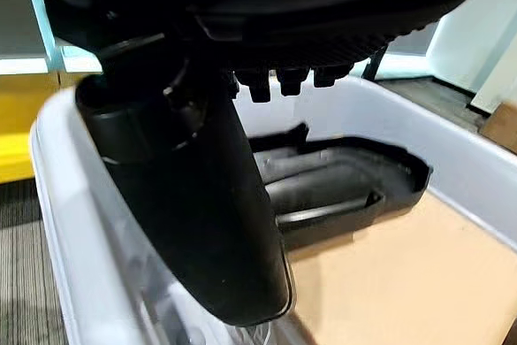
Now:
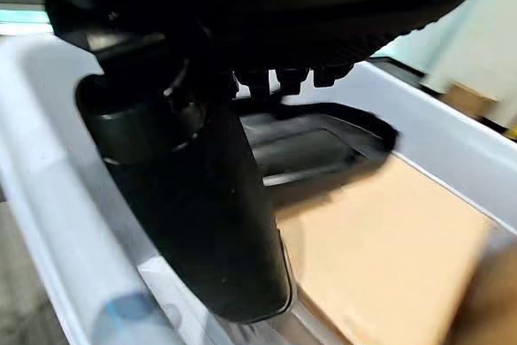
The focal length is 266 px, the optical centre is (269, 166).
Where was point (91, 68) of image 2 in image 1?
hidden
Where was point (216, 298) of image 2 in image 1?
on the gripper
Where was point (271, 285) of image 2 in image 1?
on the gripper
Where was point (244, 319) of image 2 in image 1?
on the gripper
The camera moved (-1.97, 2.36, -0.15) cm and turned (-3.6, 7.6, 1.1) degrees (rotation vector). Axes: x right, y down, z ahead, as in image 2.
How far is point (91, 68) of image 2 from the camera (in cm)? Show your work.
In image 1: hidden, so can't triangulate
Depth: about 24.3 cm
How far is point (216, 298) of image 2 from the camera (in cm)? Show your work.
In image 1: it moves with the camera, so can't triangulate
Depth: about 8.4 cm
